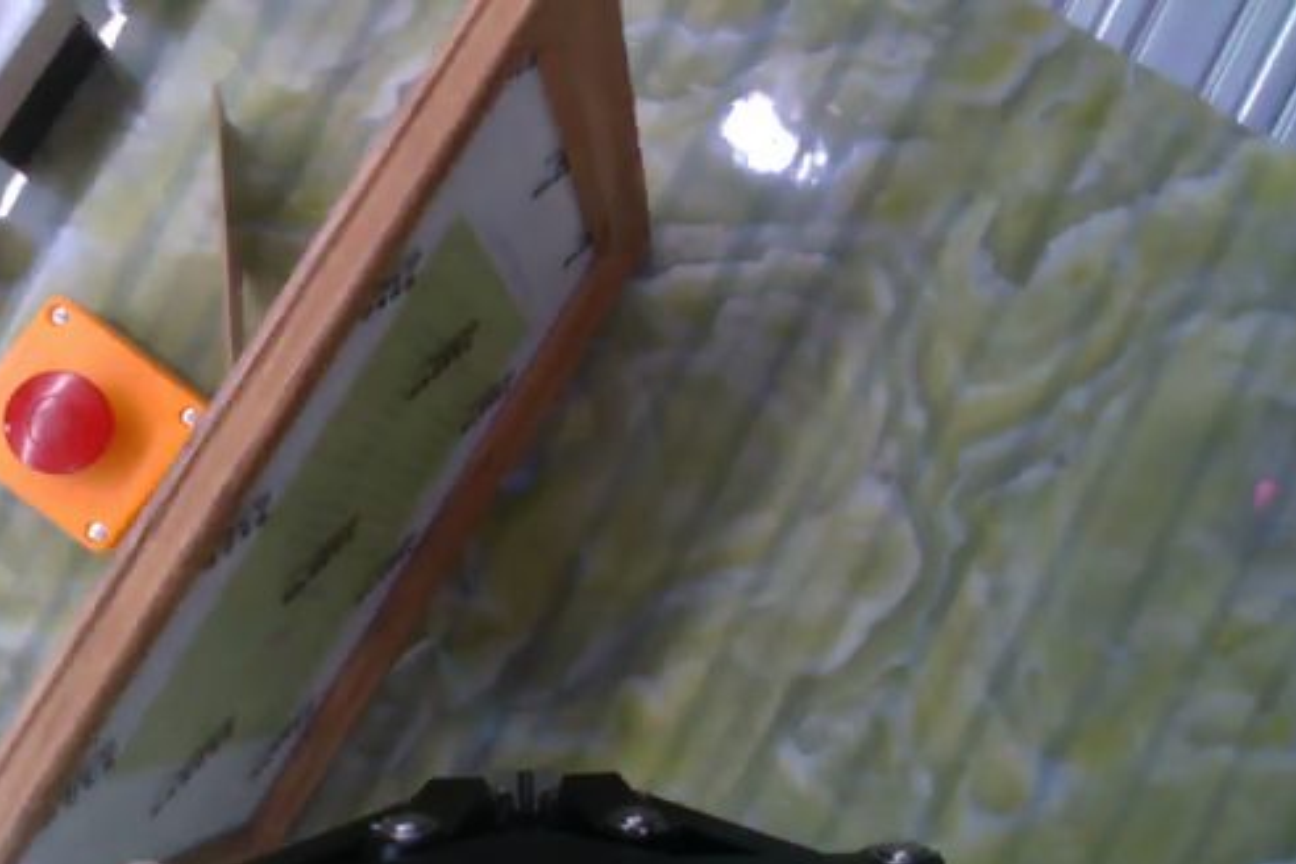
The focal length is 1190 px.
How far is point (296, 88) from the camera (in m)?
0.532
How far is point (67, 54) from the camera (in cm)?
50.3
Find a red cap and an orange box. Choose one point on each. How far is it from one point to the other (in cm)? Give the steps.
Red cap: at (59, 420), depth ≈ 46.7 cm
Orange box: at (90, 501), depth ≈ 48.2 cm
Gap across the image ≈ 3.3 cm
Depth gap = 48.2 − 46.7 = 1.5 cm
Total distance = √(gap across the image² + depth gap²) = √(3.3² + 1.5²) = 3.6 cm
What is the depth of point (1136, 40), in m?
0.545
